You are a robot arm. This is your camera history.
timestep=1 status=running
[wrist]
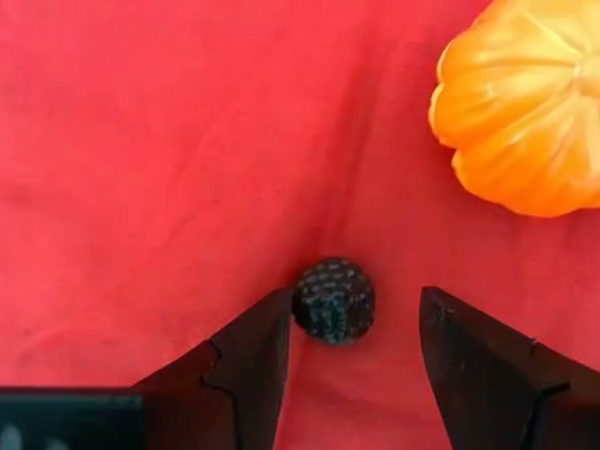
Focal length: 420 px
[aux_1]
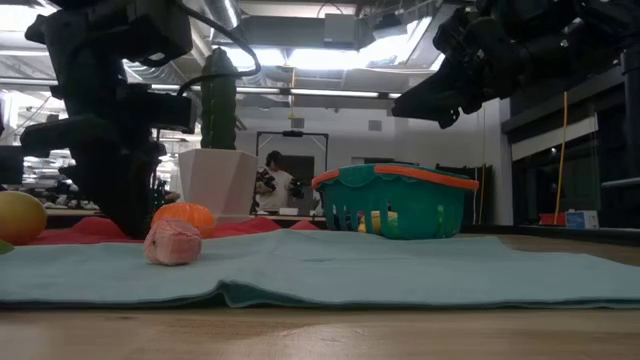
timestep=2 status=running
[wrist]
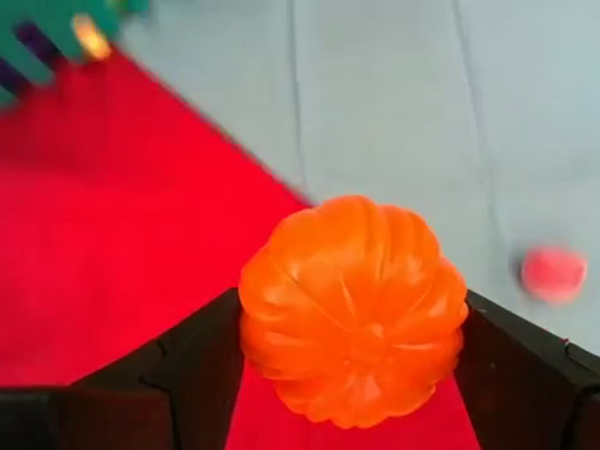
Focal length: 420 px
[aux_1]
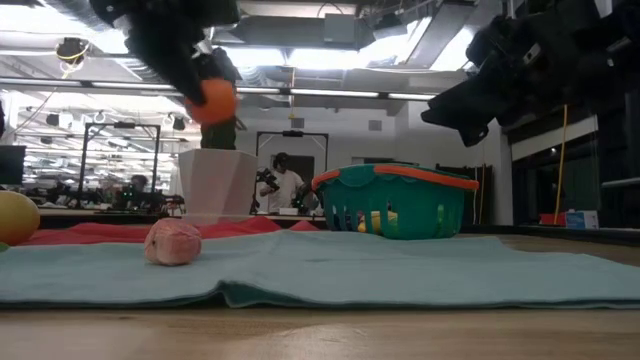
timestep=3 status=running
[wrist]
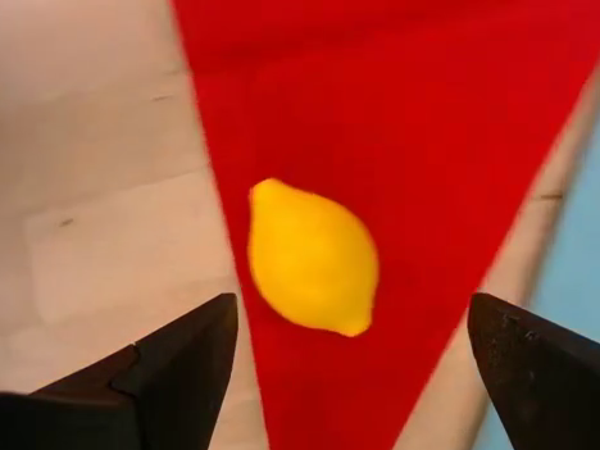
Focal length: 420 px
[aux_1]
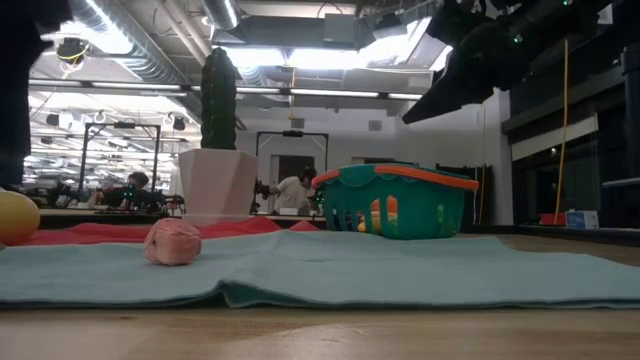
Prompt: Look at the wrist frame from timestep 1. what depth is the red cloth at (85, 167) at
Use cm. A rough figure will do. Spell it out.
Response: Twelve centimetres

